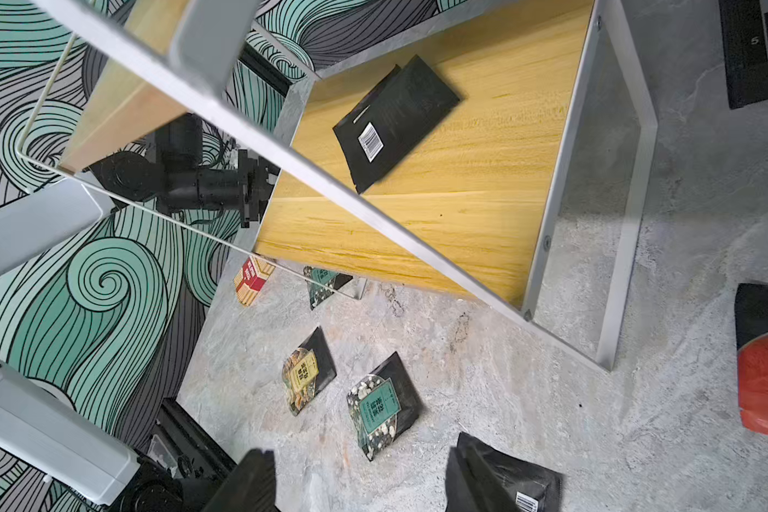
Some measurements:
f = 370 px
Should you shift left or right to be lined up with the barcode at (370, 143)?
My answer: right.
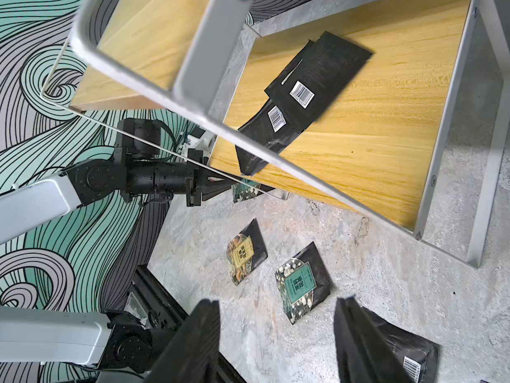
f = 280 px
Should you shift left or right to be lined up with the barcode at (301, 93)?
My answer: right.
